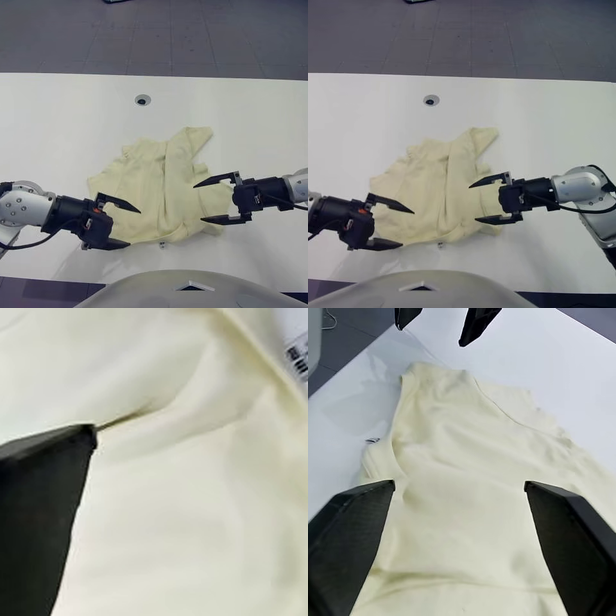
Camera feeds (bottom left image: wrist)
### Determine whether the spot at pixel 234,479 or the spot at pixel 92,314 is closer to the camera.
The spot at pixel 234,479, I think.

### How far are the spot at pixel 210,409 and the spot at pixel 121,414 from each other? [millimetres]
About 46 mm apart.

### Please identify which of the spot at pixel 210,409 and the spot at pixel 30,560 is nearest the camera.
Pretty sure it's the spot at pixel 30,560.

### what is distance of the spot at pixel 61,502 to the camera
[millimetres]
94 mm or so.

